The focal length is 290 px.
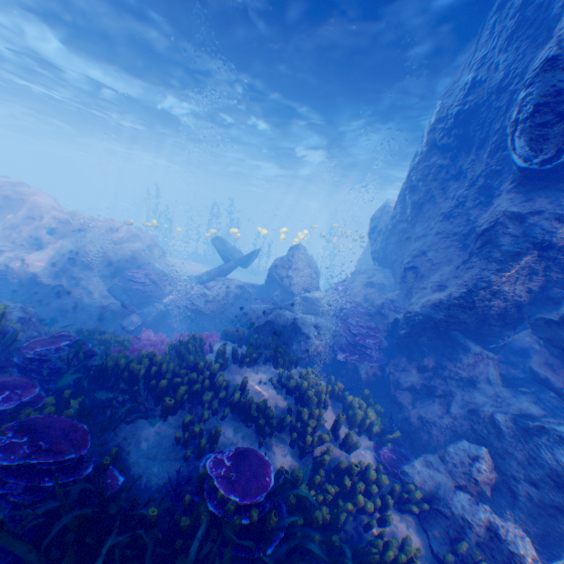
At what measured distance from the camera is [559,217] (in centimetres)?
638

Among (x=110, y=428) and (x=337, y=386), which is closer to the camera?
(x=110, y=428)

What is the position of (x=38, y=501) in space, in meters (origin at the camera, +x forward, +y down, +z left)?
(3.41, 2.58, 2.86)

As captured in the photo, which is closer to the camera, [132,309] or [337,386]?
[337,386]

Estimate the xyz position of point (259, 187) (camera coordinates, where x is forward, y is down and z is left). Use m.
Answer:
(55.46, -17.97, 4.27)

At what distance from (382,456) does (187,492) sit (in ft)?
14.7

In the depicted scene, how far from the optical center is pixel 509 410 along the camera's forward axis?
6574 millimetres

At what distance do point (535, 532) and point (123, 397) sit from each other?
8.36 metres

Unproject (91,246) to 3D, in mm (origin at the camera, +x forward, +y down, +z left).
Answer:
(15171, -1879, 9963)

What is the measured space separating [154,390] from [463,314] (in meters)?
7.68

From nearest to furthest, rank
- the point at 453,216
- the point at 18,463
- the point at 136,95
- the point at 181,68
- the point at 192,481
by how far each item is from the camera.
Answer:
the point at 18,463 → the point at 192,481 → the point at 453,216 → the point at 181,68 → the point at 136,95

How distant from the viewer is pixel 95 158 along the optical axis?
198ft

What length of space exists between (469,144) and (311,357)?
8.58m

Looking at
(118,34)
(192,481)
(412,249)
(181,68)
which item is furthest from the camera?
(181,68)

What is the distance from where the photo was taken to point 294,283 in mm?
14737

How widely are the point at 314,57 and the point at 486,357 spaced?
12473 mm

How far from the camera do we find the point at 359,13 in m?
9.06

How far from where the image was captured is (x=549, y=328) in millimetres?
6516

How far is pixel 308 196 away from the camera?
179ft

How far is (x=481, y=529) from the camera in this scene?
17.0ft

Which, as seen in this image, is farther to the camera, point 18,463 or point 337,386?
point 337,386

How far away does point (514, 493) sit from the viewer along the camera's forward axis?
5.79 metres

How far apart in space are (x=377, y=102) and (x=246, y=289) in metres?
11.6
